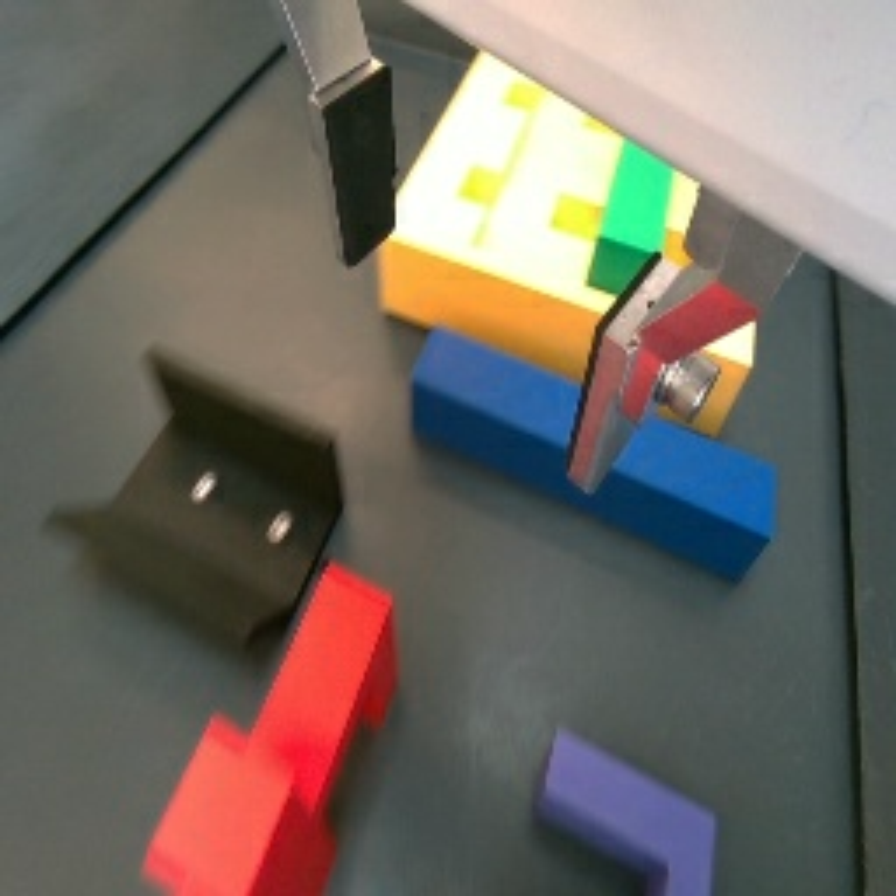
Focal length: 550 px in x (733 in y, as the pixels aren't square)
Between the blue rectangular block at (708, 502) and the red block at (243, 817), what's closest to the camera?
the red block
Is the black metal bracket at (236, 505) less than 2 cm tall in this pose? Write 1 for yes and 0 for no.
0
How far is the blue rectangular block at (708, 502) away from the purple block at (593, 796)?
12.9 cm
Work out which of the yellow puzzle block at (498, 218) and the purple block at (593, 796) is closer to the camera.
the purple block
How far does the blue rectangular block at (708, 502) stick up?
3.7 cm
